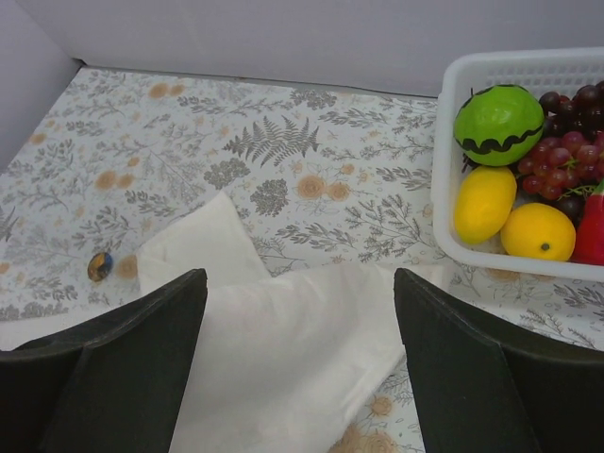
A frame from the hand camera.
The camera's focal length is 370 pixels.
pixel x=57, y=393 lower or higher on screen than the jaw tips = lower
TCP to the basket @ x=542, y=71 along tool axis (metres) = 0.321
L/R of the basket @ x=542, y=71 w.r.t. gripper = right
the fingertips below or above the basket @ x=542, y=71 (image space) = below
